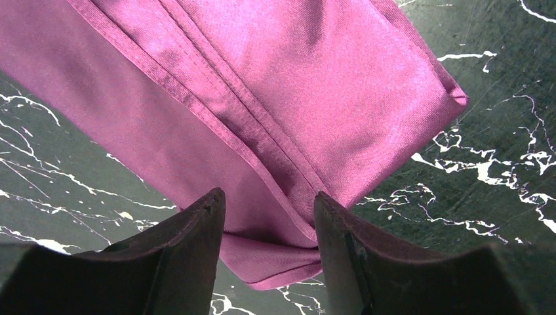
Q1. If the gripper moves 0.065 meters in the direction it points, is it still short of the purple cloth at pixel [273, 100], or not? (Y/N)
A1. N

Q2. Check whether the end effector's approach axis comes within 0.04 meters of the purple cloth. (Y/N)
A2. Y

